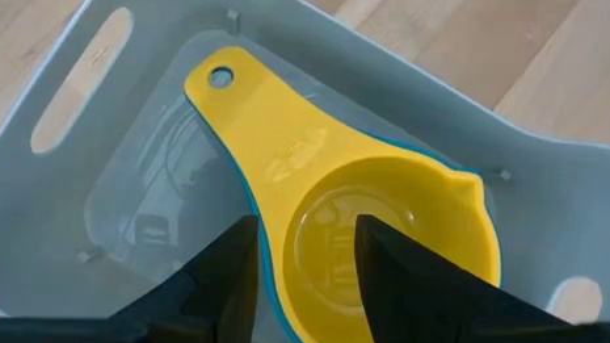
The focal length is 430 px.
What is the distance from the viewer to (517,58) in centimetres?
23.2

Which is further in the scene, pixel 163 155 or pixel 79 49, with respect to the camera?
pixel 163 155

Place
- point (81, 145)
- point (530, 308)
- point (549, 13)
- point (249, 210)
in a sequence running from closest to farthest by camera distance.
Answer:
point (530, 308) → point (81, 145) → point (249, 210) → point (549, 13)

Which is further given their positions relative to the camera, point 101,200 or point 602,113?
point 602,113

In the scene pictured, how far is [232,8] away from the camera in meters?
0.175

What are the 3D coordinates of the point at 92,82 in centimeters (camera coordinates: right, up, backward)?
(-10.2, 4.3, -19.2)

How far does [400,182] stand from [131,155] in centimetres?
12.1

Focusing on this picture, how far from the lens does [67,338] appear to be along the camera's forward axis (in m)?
0.034

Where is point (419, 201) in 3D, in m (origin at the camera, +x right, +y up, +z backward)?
(0.045, -0.012, -0.175)

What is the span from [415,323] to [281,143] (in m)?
0.090

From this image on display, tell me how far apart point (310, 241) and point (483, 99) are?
0.121 metres

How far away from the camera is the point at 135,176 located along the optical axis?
19.3 cm

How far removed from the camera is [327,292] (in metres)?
0.187

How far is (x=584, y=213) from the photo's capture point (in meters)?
0.170

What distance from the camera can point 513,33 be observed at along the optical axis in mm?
233

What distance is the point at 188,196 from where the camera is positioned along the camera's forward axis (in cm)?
19.7

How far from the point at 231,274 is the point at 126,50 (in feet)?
0.371

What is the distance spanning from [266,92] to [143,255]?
0.319 feet

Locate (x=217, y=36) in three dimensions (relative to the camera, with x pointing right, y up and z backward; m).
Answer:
(-0.044, 0.066, -0.203)

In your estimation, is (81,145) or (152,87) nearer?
(81,145)

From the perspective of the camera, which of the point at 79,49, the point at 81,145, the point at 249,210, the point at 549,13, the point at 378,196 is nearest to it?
the point at 79,49

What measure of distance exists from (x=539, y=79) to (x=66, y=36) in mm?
226

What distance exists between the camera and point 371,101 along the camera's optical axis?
210mm
